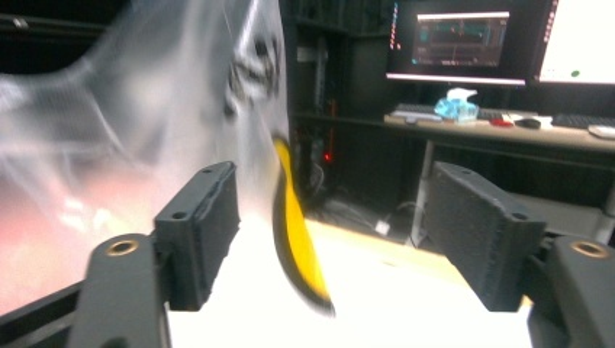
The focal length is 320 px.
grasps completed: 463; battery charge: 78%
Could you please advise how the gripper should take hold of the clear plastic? Pinch a fold gently, without tearing it.
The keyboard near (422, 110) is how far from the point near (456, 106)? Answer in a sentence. They're about 0.15 m apart.
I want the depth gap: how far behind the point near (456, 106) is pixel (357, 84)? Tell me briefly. About 0.80 m further away.
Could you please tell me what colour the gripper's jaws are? The gripper's jaws are dark grey to black.
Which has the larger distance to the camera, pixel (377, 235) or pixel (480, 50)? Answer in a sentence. Pixel (377, 235) is the farther one.
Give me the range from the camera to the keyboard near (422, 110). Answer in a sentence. It's 1.33 m away.
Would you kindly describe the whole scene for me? Two dark gripper jaws reach over a bright white surface, with a translucent plastic sheet or bag on the left and a curved, dark-edged item between them. Behind is a desk holding monitors, keyboards and a few small items. The area under the desk is dark, with some cables visible.
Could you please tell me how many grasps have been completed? 463 grasps
